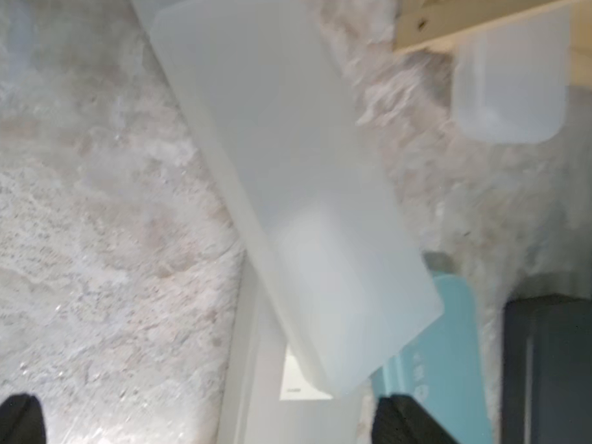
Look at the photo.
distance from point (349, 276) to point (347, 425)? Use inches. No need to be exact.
~4 in.
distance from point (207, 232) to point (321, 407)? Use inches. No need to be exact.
~4 in.
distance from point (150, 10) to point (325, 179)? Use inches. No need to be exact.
~4 in.
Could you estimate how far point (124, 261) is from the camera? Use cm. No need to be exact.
~20 cm.
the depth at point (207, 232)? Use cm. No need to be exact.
~22 cm.
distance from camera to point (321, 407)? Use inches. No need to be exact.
~10 in.
